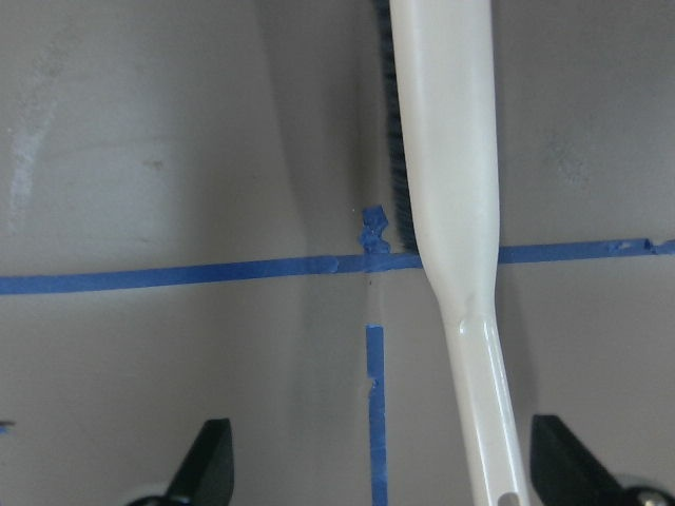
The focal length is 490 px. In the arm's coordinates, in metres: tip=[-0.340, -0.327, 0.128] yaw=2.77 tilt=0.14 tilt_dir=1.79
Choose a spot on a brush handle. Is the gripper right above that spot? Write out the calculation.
Brush handle: pixel (441, 36)
Where the gripper would land: (346, 307)
Offset right in the picture ≈ 0.036 m
Offset up in the picture ≈ 0.132 m
Picture right, in the arm's axes = (cos(yaw), sin(yaw)) = (cos(2.77), sin(2.77)) = (-0.932, 0.363)
Picture up, in the arm's axes = (-sin(yaw), cos(yaw)) = (-0.363, -0.932)
Move = offset right · picture right + offset up · picture up = 0.036 · (-0.932, 0.363) + 0.132 · (-0.363, -0.932) = (-0.081, -0.110) m
Goal = tip + move = (-0.340, -0.327) + (-0.081, -0.110) = (-0.421, -0.437) m
Distance to move = √((-0.081)² + (-0.110)²) = 0.137 m
Lined up (within 0.02 m)? 0.137 ≥ 0.02, so no
